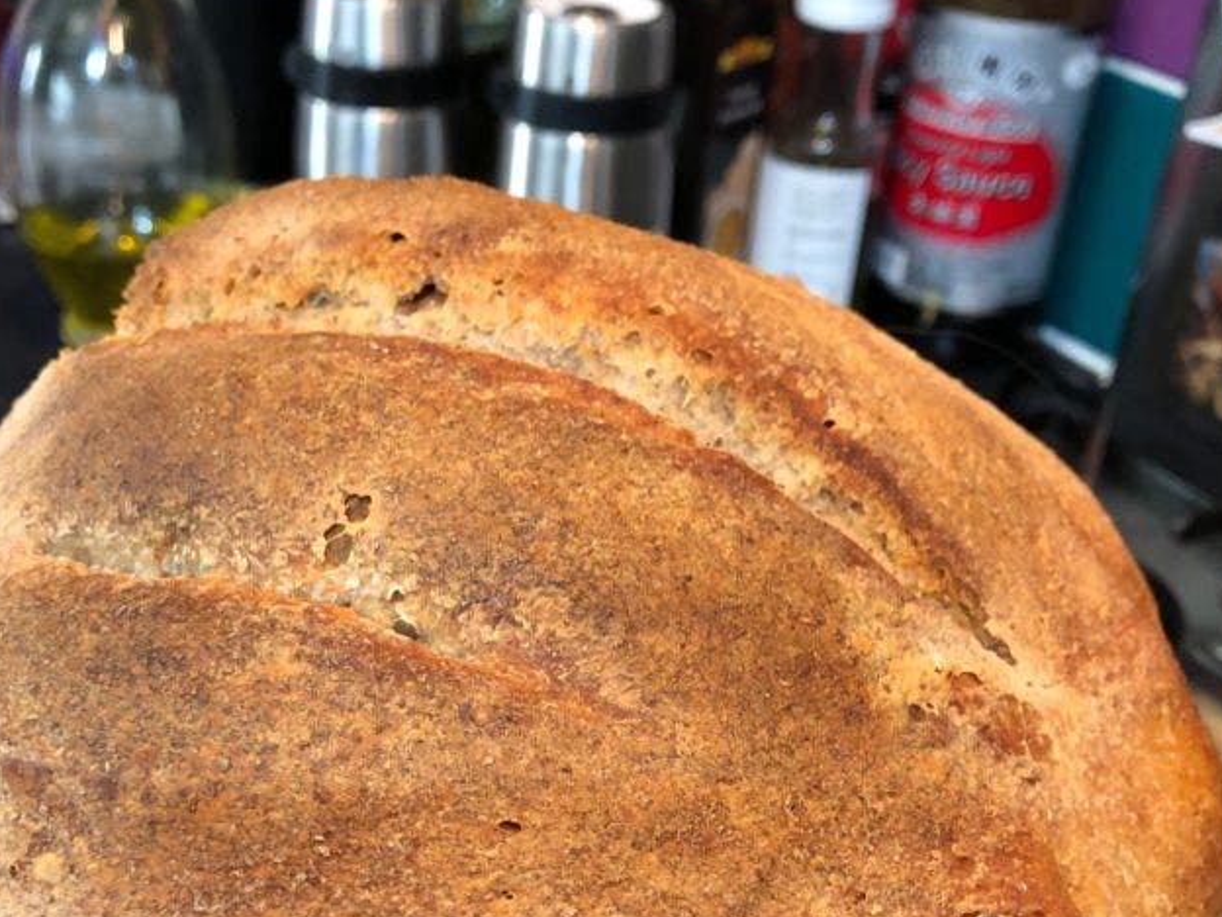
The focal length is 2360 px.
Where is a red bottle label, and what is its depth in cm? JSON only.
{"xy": [982, 159], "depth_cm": 78.3}
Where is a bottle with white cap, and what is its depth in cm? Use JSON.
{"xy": [829, 114], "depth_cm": 77.0}
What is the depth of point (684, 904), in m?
0.461
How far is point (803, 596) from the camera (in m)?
0.493
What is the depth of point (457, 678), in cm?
47.7
